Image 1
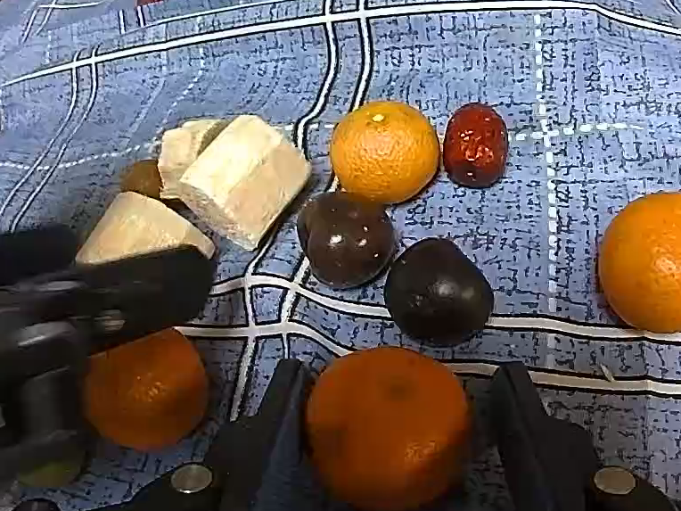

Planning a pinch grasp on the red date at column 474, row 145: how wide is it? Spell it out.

Two centimetres

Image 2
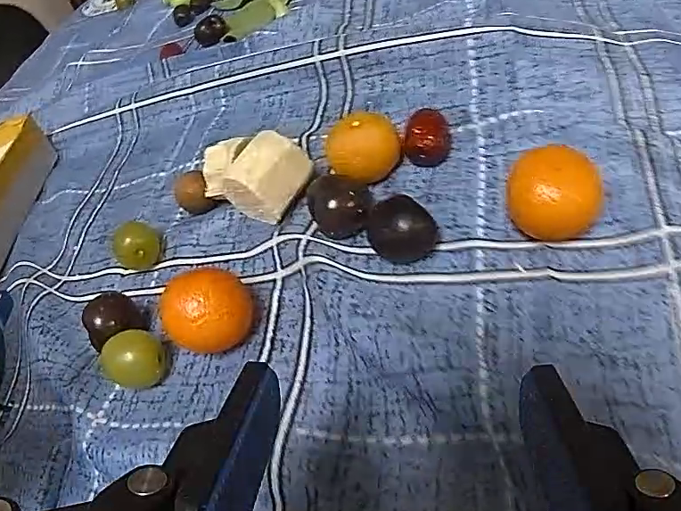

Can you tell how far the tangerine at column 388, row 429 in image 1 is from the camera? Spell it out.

Ten centimetres

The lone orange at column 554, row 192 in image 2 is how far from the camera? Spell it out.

Eighteen centimetres

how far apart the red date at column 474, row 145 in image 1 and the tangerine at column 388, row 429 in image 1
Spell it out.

Nine centimetres

